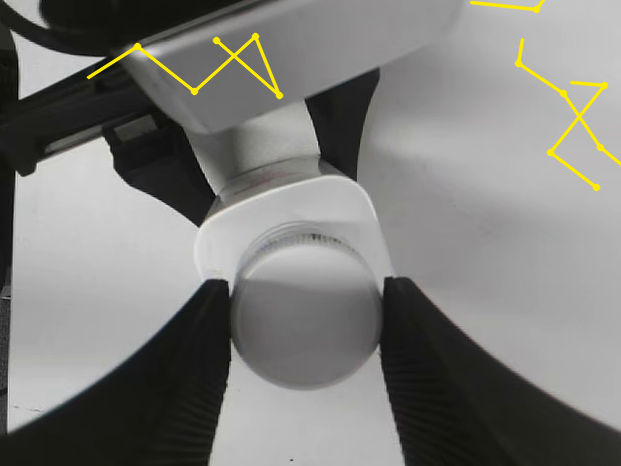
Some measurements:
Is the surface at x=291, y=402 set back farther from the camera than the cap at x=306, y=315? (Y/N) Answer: Y.
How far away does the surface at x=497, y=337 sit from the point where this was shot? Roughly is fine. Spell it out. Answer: Twenty-six centimetres.
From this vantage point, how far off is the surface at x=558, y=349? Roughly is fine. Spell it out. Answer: Twenty-six centimetres.
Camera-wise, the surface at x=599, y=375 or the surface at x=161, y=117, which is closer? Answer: The surface at x=161, y=117.
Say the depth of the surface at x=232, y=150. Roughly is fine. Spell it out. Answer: Twenty-four centimetres.
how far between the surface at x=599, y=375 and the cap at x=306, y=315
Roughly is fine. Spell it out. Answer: Twenty-three centimetres.
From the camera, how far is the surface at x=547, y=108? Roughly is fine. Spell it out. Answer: Twenty-four centimetres.
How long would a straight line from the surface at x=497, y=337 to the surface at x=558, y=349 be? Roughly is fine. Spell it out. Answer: Three centimetres.
